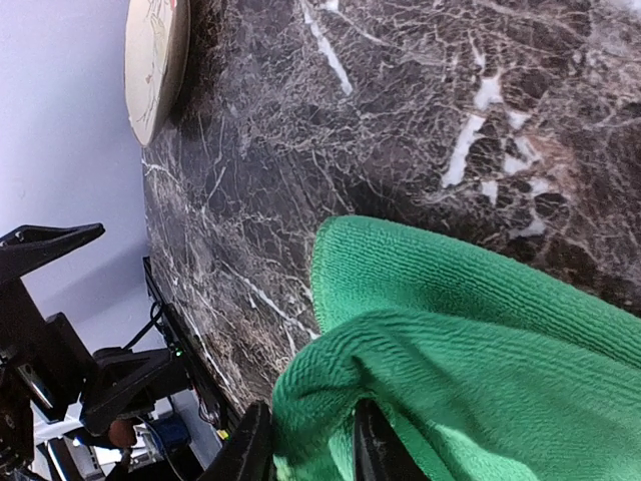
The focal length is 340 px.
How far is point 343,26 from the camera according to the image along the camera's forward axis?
120 millimetres

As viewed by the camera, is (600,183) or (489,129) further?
(489,129)

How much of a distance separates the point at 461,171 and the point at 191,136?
0.225 metres

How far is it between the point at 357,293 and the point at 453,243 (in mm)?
40

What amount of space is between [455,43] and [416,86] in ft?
0.068

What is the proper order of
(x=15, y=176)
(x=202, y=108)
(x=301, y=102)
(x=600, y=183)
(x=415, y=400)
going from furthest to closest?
(x=15, y=176) > (x=202, y=108) > (x=301, y=102) > (x=415, y=400) > (x=600, y=183)

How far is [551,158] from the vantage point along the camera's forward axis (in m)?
0.076

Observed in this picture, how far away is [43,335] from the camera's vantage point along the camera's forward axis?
0.591 feet

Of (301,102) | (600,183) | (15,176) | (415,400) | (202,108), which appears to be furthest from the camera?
(15,176)

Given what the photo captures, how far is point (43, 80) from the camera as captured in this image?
1.056 feet

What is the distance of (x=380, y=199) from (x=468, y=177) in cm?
3.8

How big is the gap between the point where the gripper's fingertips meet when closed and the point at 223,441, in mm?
405

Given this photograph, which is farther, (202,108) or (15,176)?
(15,176)

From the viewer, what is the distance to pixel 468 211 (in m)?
0.101

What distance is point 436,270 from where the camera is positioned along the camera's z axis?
0.320 ft

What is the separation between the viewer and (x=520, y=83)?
77 millimetres

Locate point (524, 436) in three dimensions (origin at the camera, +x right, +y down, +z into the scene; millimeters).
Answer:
(60, 55, 73)

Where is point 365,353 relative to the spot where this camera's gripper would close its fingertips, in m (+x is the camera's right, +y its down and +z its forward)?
(0.014, -0.022, -0.005)

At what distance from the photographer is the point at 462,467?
9.0 cm

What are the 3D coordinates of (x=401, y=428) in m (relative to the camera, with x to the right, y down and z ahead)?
(0.028, 0.057, 0.093)

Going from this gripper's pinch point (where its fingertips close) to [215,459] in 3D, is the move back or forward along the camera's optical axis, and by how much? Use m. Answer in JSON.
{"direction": "back", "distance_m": 0.031}

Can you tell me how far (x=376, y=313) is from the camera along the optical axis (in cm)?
9.0

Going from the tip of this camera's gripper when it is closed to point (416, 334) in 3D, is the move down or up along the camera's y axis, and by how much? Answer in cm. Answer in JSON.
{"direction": "up", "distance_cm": 2.7}

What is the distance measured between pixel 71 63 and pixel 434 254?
1.600ft

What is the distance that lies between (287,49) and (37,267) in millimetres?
175

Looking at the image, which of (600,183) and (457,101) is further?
(457,101)

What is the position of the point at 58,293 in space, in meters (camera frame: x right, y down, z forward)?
(-0.426, 0.087, 0.467)
